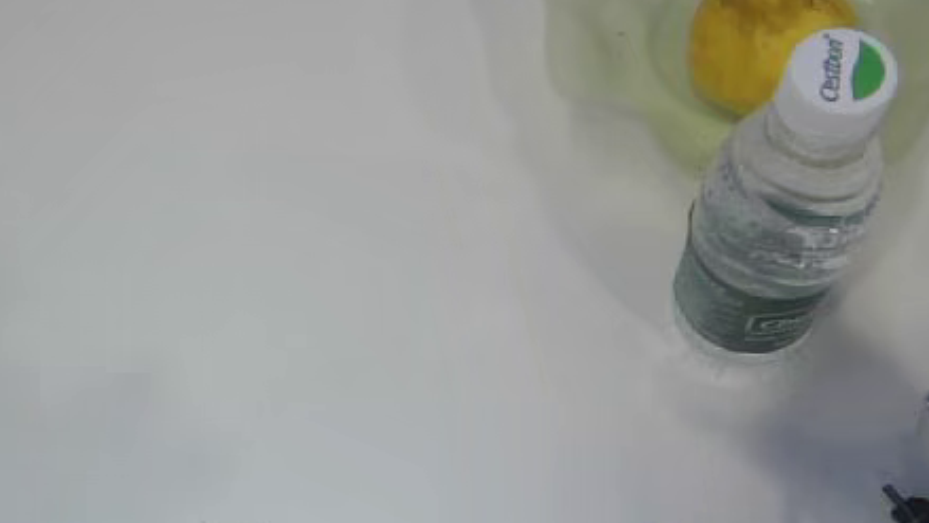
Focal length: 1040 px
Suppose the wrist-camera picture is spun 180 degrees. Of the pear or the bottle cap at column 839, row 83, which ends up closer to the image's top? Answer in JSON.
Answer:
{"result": "the bottle cap"}
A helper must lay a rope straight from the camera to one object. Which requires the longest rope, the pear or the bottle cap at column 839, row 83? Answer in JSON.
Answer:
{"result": "the pear"}
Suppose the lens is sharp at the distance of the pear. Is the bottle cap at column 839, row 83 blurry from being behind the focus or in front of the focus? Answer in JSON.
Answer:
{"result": "in front of the focus"}
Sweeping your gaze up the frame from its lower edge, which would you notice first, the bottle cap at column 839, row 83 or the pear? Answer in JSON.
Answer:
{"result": "the bottle cap"}
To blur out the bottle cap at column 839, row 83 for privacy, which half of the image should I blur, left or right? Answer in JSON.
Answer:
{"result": "right"}
